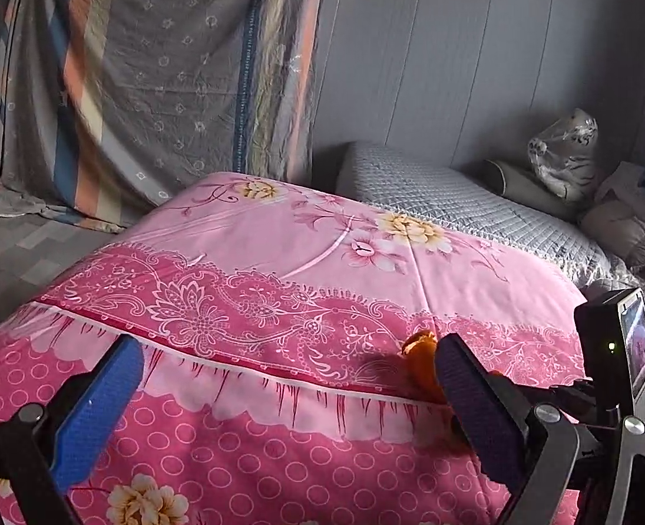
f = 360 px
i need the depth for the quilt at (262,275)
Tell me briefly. Somewhere near 378 millimetres.
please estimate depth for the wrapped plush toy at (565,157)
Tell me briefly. About 1583 millimetres.
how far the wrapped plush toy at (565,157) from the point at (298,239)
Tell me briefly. I'd say 1835 millimetres.
